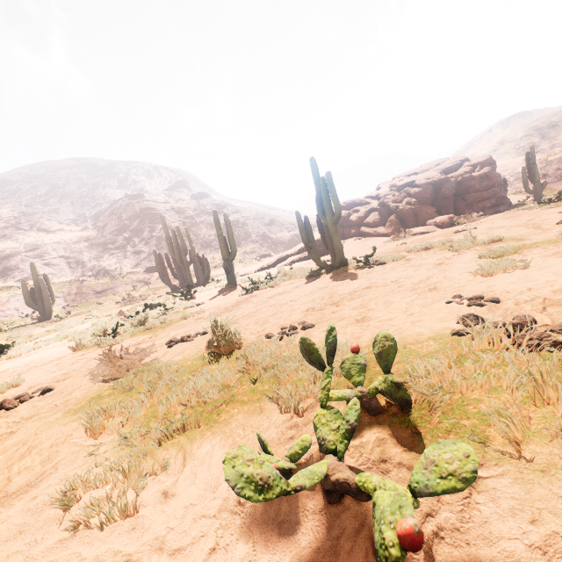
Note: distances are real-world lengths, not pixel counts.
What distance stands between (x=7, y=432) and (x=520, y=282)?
232 inches

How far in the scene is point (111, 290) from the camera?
1137 inches

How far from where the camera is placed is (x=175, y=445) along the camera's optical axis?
1.87 meters

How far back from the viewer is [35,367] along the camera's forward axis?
19.3 feet

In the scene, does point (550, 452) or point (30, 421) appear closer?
point (550, 452)

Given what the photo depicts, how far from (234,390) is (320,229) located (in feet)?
28.3

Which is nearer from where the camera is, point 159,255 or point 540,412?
point 540,412

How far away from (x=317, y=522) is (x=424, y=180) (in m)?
20.3

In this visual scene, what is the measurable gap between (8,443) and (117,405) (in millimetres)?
1066

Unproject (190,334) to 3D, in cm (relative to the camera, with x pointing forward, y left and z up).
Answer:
(509, 165, -96)

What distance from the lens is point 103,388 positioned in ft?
11.2

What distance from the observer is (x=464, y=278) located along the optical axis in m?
4.21

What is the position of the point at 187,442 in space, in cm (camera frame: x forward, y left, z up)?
(188, 62, -108)

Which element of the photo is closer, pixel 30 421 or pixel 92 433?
pixel 92 433

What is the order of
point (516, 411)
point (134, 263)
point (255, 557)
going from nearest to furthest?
point (255, 557) → point (516, 411) → point (134, 263)

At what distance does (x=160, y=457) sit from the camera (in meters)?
1.79

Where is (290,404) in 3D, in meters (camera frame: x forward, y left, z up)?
(1.92, -0.06, -0.84)

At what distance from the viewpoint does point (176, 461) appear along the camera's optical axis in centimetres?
174

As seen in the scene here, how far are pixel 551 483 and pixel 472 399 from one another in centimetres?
54

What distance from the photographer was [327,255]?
17094mm

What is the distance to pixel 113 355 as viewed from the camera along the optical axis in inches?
143

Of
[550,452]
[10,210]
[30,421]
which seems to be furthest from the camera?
[10,210]

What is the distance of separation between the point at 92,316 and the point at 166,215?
48173 mm
